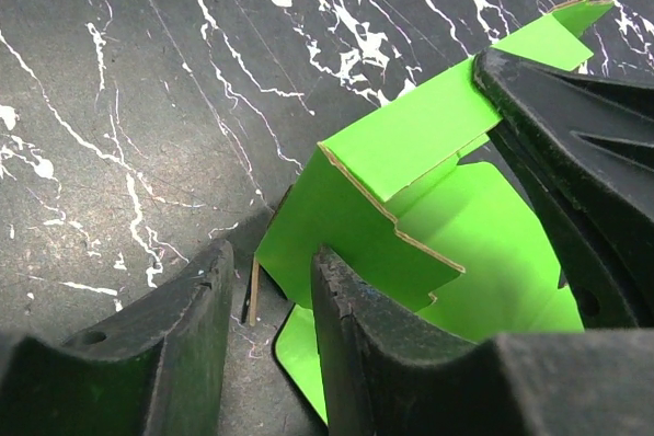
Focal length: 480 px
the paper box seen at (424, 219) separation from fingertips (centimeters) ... 10.0
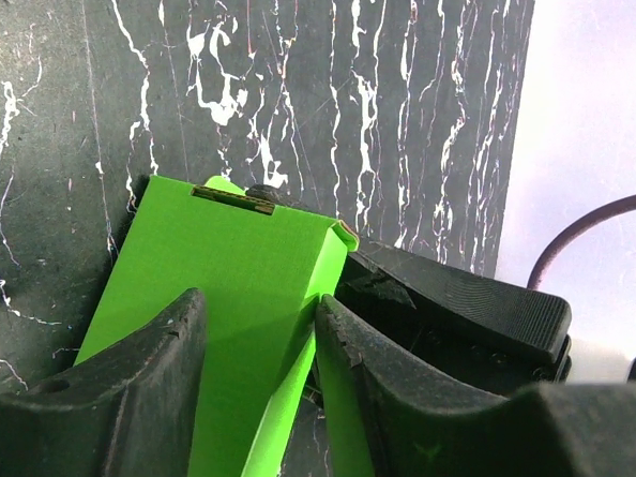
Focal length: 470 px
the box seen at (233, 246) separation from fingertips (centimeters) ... 1.9
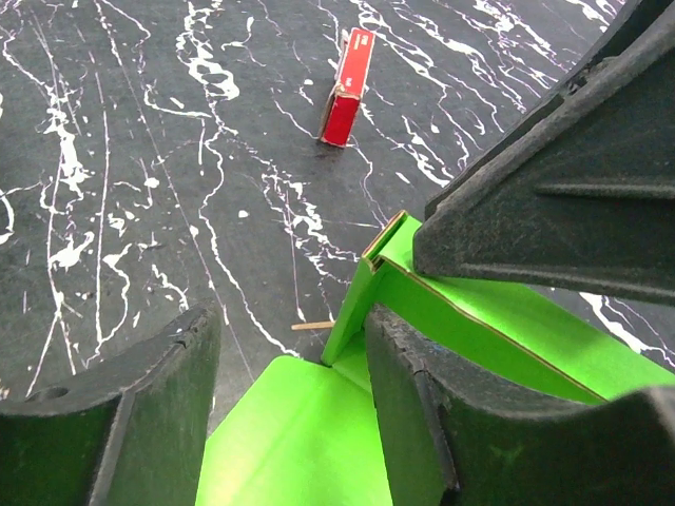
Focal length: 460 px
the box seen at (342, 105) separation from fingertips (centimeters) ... 14.5
